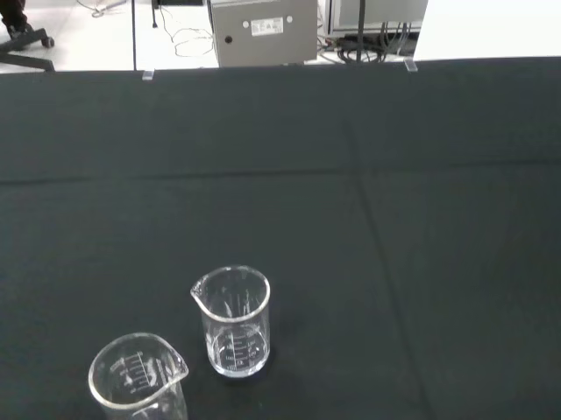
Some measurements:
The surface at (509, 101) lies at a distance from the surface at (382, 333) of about 559 millimetres.
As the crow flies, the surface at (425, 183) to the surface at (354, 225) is 140 millimetres.
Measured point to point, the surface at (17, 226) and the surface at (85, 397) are 284 millimetres apart.
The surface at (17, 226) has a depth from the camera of 696 millimetres.
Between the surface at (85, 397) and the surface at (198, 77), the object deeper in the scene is the surface at (198, 77).
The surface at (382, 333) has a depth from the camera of 569 millimetres.
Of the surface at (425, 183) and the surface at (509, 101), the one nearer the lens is the surface at (425, 183).
